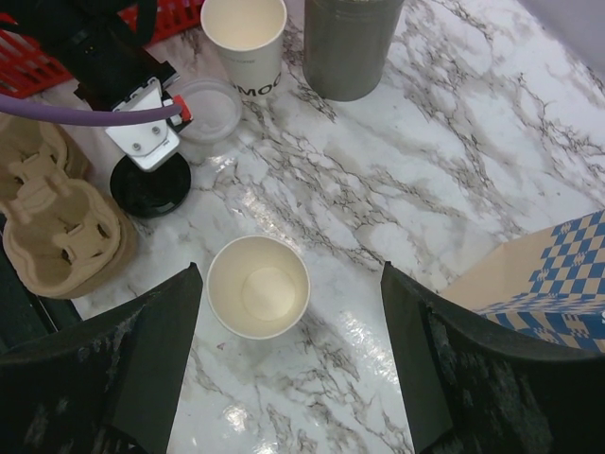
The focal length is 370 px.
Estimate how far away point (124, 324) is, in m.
0.090
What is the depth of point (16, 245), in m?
0.360
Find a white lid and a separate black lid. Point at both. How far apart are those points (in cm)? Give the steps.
White lid: pixel (213, 101), depth ≈ 47.9 cm
Separate black lid: pixel (146, 194), depth ≈ 43.8 cm
Difference in the image plane ≈ 14.2 cm
Depth difference = 47.9 - 43.8 = 4.1 cm
Distance = sqrt(difference in the image plane^2 + depth difference^2) = sqrt(14.2^2 + 4.1^2) = 14.8 cm
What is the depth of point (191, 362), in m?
0.403
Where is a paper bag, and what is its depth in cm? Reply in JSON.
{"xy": [536, 281], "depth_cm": 29.8}
